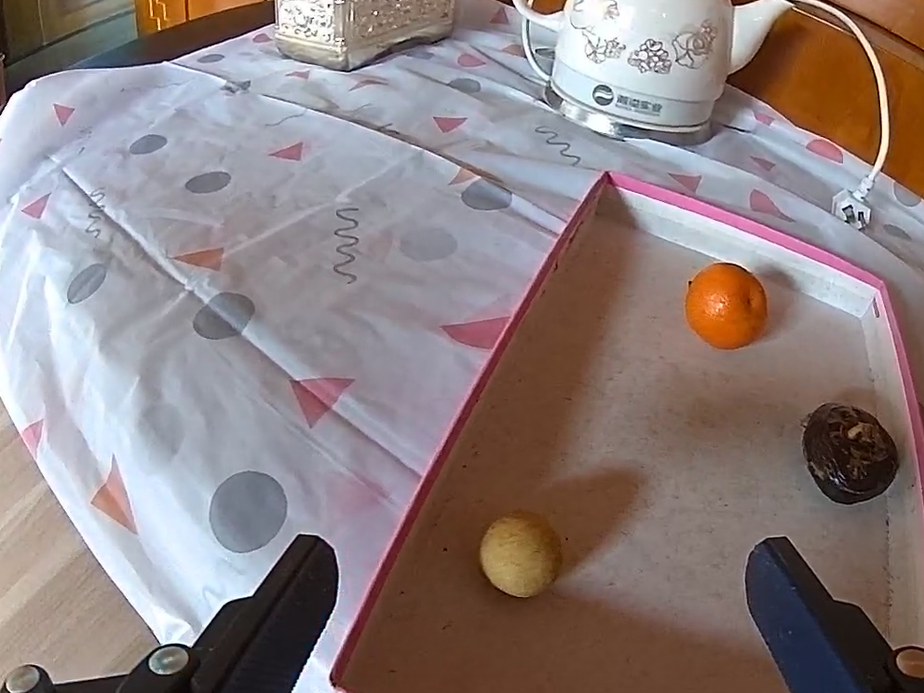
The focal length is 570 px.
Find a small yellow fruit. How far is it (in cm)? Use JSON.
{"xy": [522, 546], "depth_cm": 16.3}
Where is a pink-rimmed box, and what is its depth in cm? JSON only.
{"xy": [635, 688], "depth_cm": 15.9}
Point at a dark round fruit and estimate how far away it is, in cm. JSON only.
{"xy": [848, 449], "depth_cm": 21.1}
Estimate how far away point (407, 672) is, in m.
0.151
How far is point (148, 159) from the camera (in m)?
0.321
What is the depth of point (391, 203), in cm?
31.5
